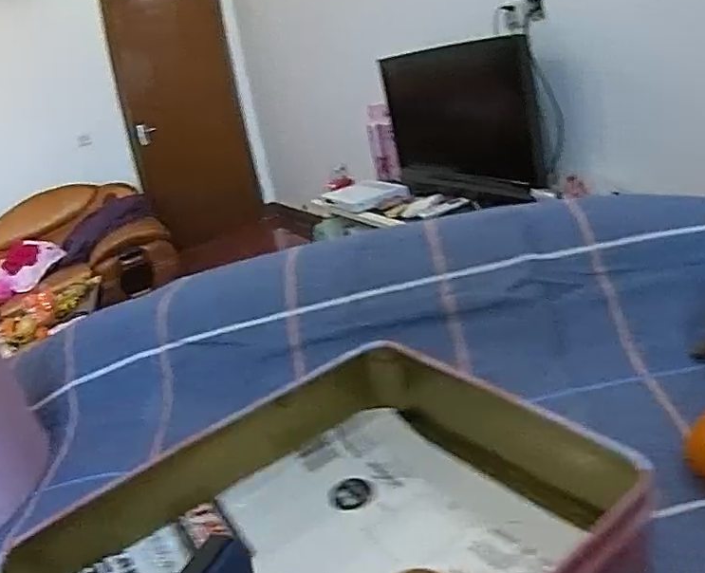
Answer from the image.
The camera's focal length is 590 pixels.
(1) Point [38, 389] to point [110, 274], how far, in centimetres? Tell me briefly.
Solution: From point [38, 389] to point [110, 274] it is 282.4 centimetres.
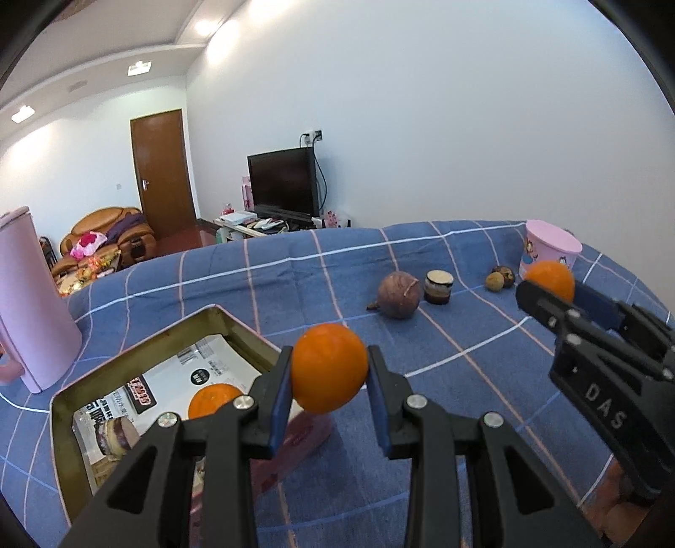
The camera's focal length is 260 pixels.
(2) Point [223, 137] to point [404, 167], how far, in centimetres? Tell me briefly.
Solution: From point [223, 137] to point [404, 167] it is 220.8 centimetres.
